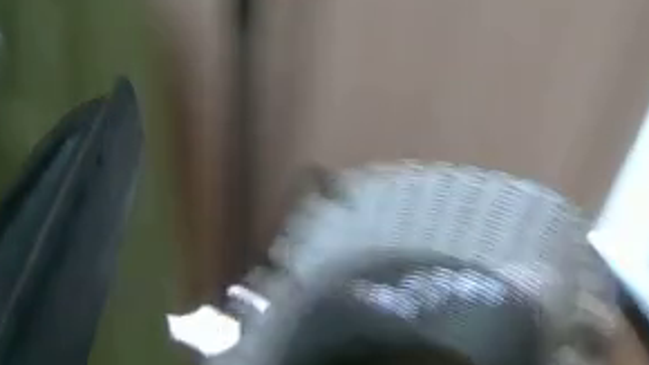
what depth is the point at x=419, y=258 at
0.938 meters
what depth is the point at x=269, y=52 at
0.896 meters
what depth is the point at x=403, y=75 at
0.984 meters
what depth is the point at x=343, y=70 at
0.947 meters
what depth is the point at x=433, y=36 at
0.959 meters
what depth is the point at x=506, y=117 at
1.106 meters
